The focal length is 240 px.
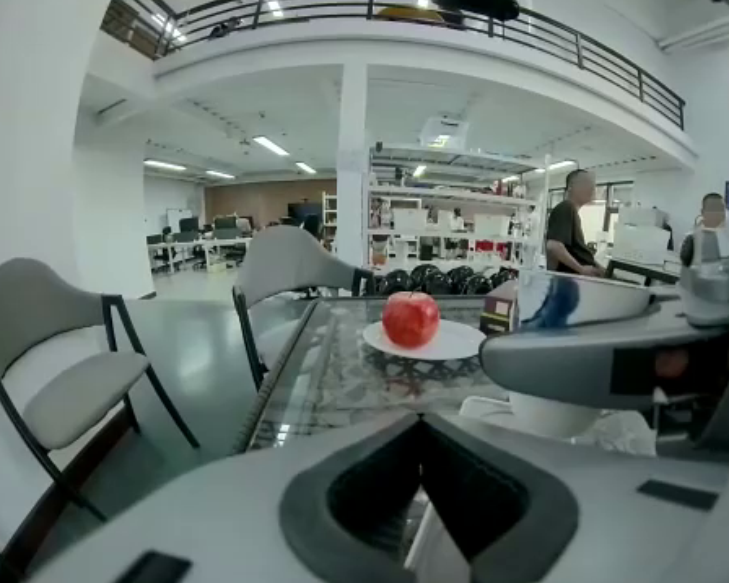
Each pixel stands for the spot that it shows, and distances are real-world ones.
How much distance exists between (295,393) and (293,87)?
11.742 feet

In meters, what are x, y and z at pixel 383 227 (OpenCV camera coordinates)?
(0.186, -0.683, 2.551)

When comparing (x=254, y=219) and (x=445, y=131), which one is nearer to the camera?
(x=445, y=131)

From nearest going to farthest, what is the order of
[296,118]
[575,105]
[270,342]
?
1. [270,342]
2. [575,105]
3. [296,118]

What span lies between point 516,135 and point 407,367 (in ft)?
15.87

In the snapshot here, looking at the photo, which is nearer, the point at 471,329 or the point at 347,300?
the point at 471,329

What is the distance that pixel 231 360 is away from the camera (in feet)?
6.18

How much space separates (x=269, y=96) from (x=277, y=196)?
139.33 inches

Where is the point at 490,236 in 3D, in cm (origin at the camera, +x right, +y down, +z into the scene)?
(133.2, -59.6, 235.4)

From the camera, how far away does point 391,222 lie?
2.54 m

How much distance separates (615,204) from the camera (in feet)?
11.34

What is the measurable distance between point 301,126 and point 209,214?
12.836 feet

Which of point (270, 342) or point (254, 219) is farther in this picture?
point (254, 219)

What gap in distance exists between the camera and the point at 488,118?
113.71 inches

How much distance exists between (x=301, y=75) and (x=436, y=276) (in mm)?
2600

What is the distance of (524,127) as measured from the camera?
289.9 centimetres

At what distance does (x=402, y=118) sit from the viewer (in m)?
3.56

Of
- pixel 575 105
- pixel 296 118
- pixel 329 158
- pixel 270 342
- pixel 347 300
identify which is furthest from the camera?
pixel 329 158

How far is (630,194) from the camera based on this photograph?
302.7cm

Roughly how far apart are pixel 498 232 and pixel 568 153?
3.51 meters

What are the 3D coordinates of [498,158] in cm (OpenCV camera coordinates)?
(131.1, -137.1, 205.3)

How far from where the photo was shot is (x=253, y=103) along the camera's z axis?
10.023ft

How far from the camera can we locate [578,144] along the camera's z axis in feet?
9.38
